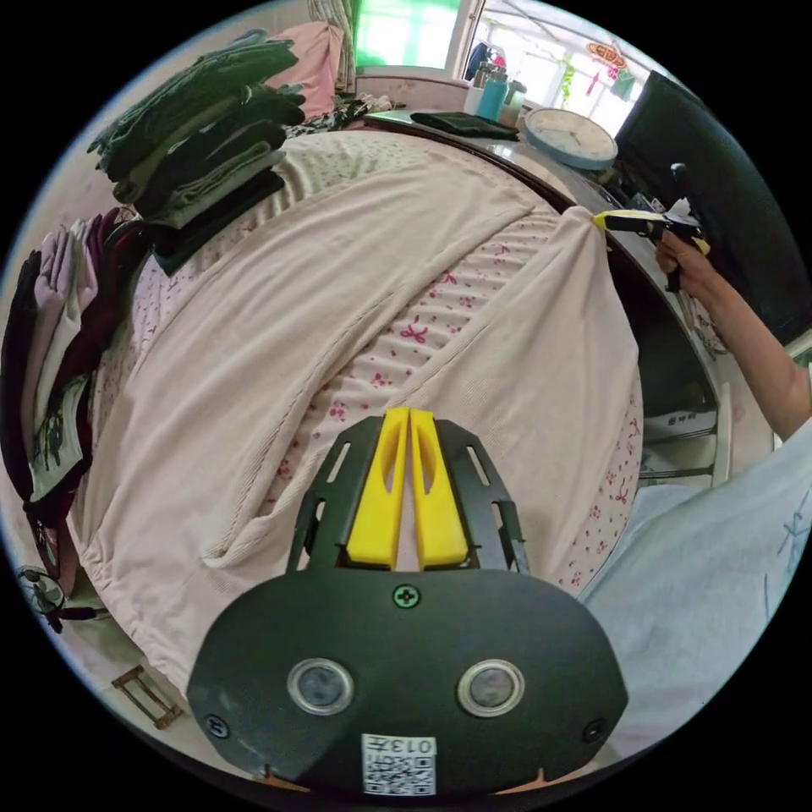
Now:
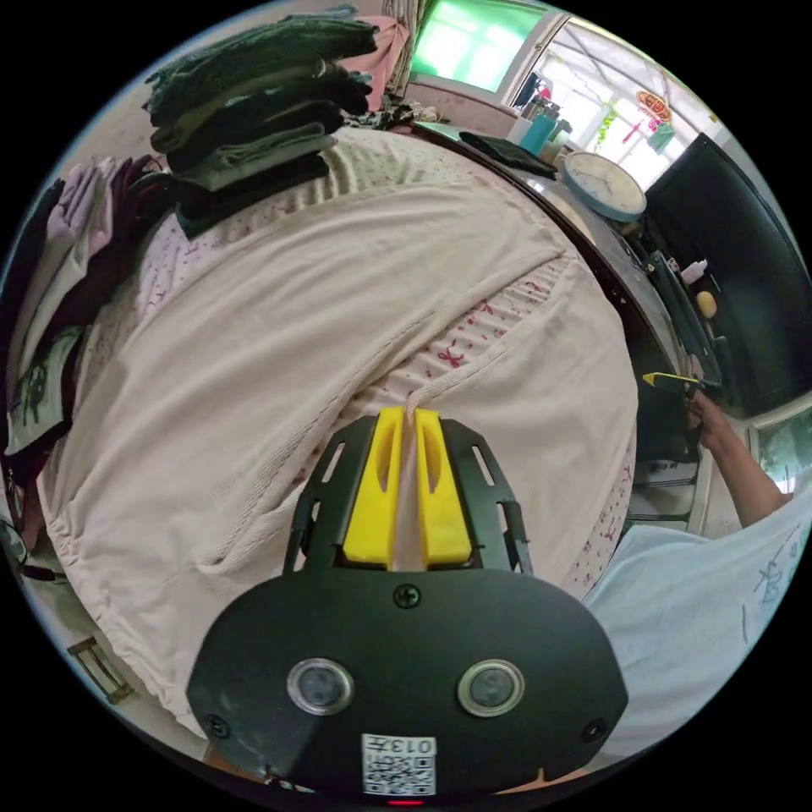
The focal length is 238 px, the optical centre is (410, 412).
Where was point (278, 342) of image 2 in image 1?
[252, 350]
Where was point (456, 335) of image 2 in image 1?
[418, 311]
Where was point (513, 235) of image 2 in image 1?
[473, 201]
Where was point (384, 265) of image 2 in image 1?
[340, 259]
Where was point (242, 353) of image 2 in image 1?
[223, 367]
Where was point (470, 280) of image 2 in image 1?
[428, 254]
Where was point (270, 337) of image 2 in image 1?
[245, 348]
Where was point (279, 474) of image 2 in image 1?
[262, 468]
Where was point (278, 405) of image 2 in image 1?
[257, 406]
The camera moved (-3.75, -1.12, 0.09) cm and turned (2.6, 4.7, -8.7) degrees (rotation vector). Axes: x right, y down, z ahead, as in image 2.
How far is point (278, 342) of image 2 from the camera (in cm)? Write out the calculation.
Match in image 1: (252, 350)
Lens distortion: too large to triangulate
Depth: about 16.4 cm
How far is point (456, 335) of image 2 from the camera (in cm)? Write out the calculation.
Match in image 1: (418, 311)
Lens distortion: small
Without the rotation = (418, 311) rotated by (-2.6, -4.7, 8.7) degrees = (413, 325)
Shift in x = 413 - 456 = -43 px
Pixels from centre = 413 - 410 = 3 px
Depth = (focal length * move right - pixels from centre * move ahead) / shift = (238 * (-3.75) - 3 * 0.09) / (-43) = (-892.5 - 0.27) / (-43) = -892.77 / (-43) = 20.8 cm
